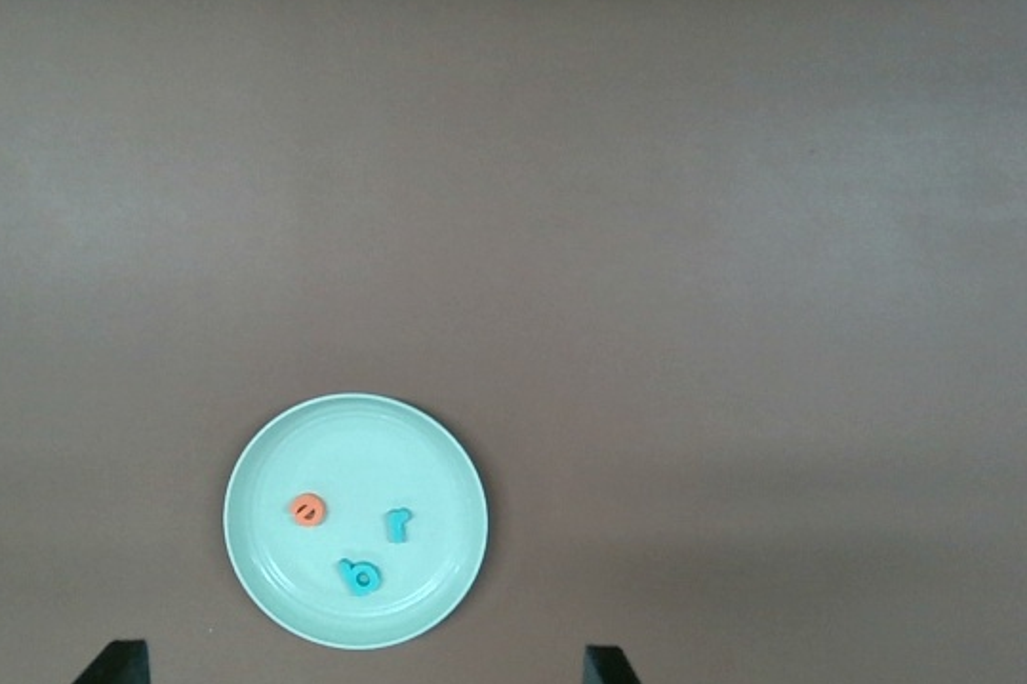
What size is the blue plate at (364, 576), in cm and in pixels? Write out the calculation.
True size ≈ 19.7 cm
Edges: (225, 522), (486, 522)
Apparent size = 486 − 225 = 261 px
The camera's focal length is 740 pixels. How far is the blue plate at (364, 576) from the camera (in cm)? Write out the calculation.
Distance = focal length × true size / apparent size = 740 × 19.7 / 261 = 55.9 cm
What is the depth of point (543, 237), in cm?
54.4
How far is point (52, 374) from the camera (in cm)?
57.3
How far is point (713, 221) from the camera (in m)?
0.537
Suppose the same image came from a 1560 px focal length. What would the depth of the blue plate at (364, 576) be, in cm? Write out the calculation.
Distance = focal length × true size / apparent size = 1560 × 19.7 / 261 = 117.7 cm
